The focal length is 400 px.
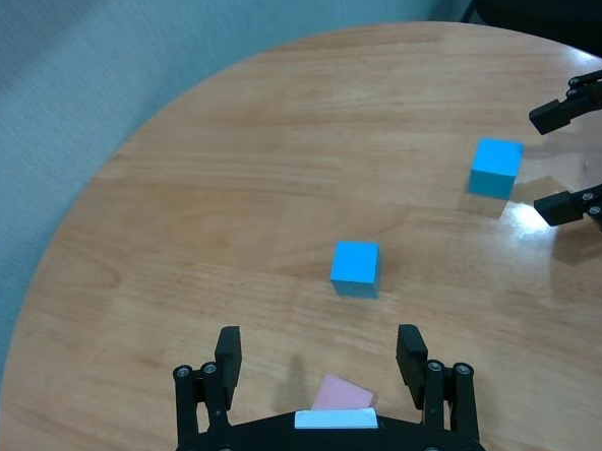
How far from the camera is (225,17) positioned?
53.4 cm

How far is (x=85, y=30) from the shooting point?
389 millimetres

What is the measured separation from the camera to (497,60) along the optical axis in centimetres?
37.3

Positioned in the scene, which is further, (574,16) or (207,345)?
(574,16)

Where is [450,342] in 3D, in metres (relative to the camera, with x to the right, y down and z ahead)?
(0.099, 0.077, 0.263)

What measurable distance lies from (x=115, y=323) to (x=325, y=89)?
30.2 cm

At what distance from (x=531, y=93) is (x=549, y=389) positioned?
0.24 meters

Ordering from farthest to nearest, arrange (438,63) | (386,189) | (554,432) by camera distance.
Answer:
(438,63)
(386,189)
(554,432)

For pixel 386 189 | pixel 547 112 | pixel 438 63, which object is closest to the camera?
pixel 547 112

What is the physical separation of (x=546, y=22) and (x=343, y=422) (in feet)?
3.26

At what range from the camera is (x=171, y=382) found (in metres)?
0.30

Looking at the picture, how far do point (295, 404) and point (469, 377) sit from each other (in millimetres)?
159

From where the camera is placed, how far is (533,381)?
240 millimetres

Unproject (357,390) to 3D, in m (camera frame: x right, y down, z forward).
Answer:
(0.033, 0.097, 0.234)

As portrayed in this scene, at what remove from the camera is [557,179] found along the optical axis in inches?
11.82

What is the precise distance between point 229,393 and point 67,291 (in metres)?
0.30

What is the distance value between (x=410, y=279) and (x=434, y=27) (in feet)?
0.93

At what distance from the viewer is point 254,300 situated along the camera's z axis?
31.5 cm

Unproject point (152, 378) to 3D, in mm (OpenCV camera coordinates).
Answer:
(-116, 119, 305)

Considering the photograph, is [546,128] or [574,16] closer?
[546,128]

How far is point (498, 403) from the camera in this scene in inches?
9.41

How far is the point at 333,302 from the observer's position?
29.8cm

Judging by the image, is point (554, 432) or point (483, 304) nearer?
point (554, 432)
